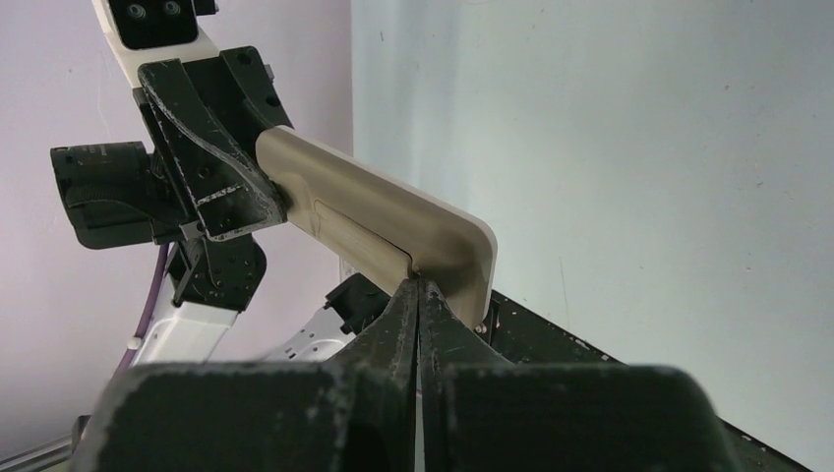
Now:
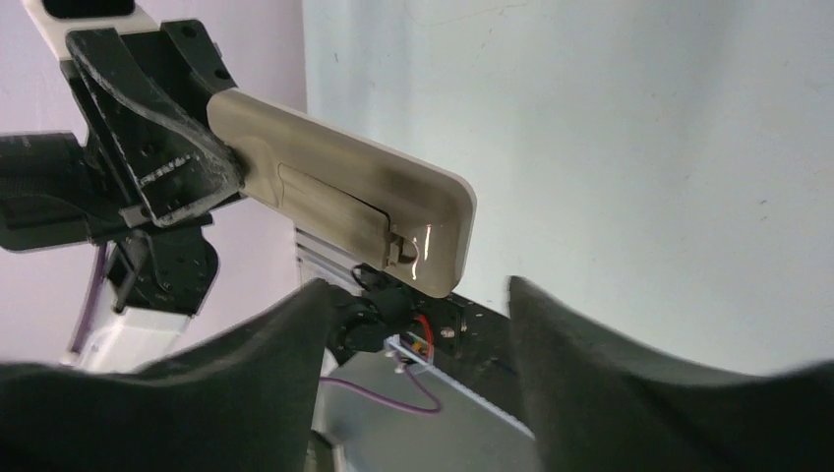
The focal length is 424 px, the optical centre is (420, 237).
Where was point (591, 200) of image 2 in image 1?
[643, 202]
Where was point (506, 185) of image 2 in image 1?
[551, 180]
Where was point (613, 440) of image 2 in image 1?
on the gripper
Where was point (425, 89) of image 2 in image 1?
[470, 73]
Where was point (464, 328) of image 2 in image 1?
[498, 325]
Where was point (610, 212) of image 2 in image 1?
[664, 218]
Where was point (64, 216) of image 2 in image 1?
moved
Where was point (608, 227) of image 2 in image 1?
[660, 234]
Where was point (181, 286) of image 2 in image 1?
moved
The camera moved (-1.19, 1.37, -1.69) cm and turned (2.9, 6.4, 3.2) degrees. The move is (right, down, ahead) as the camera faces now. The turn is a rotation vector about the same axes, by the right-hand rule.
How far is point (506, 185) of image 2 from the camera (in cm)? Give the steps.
Same point in image 1: (551, 180)
Lens distortion: small
Corrected for the turn = (551, 180) rotated by (-2.9, -6.4, -3.2) degrees = (497, 197)
Shift in y = 197 − 185 = 12 px
Pixels from centre = 197 − 237 = -40 px
Depth = (focal length × move down − pixels from centre × move ahead) / shift = (424 × 1.37 − (-40) × (-1.69)) / 12 = (580.88 − 67.6) / 12 = 513.28 / 12 = 42.8 cm
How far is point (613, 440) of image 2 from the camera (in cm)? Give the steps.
Same point in image 1: it moves with the camera, so can't triangulate
Depth by eye ≈ 6.8 cm
